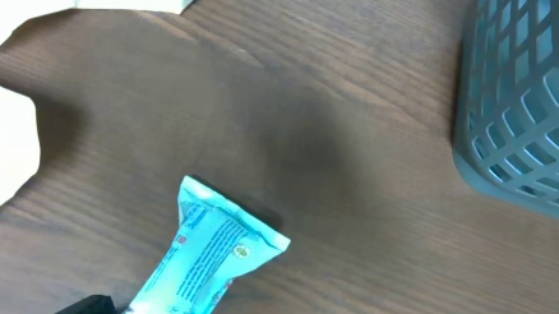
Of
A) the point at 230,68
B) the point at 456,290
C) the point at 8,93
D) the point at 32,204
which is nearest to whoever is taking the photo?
the point at 8,93

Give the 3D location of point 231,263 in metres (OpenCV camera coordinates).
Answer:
(-0.030, 0.068, 0.265)

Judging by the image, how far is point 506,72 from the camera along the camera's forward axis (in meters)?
0.29

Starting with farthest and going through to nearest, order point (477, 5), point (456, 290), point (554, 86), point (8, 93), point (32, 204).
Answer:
point (477, 5), point (456, 290), point (32, 204), point (8, 93), point (554, 86)

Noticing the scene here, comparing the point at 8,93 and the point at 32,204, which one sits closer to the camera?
the point at 8,93

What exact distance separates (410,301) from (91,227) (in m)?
0.24

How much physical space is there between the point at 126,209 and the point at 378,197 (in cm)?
19.2

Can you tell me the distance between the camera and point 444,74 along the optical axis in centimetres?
40.0

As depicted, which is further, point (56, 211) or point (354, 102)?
point (354, 102)

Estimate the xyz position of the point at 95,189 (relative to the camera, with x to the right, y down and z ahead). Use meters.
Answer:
(-0.128, 0.023, 0.301)

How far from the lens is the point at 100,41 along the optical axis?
34.9 cm

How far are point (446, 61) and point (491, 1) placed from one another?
69 mm

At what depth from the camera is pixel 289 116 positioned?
0.35 metres

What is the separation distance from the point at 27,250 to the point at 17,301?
32mm

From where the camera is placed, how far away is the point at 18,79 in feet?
1.06

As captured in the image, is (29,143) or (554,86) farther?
(29,143)

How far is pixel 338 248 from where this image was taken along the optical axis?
0.31 meters

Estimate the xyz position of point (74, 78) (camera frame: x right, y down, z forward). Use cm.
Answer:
(-15.5, -6.0, 33.2)

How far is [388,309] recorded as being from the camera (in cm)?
30.0

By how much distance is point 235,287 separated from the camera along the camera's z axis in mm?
289

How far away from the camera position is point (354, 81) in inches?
14.88

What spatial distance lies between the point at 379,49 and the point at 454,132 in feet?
0.35

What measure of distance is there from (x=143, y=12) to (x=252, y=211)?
197 millimetres
